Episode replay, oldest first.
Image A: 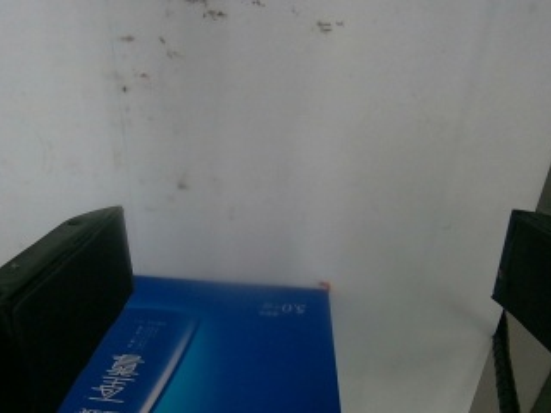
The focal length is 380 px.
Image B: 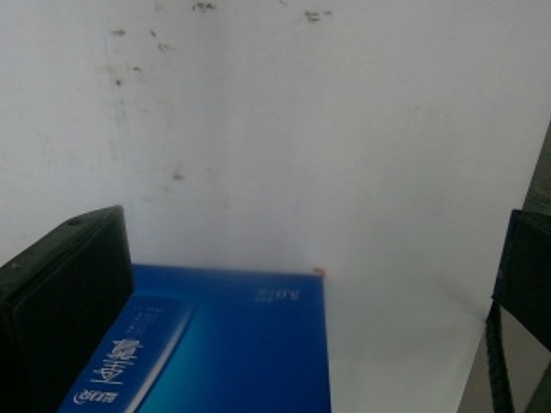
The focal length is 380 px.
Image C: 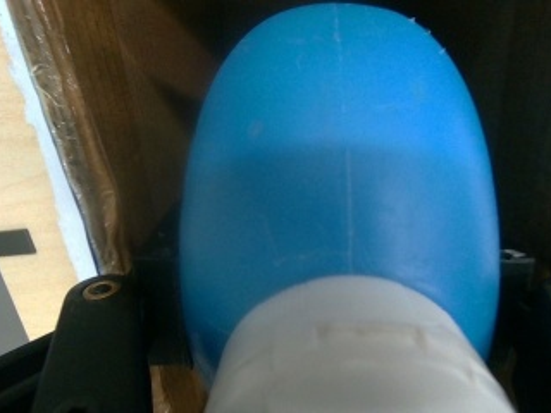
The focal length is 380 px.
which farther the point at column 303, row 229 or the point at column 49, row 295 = The point at column 49, row 295
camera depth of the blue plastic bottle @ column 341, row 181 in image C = 6 cm
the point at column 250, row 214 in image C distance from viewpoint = 7 cm
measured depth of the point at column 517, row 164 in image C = 7 cm
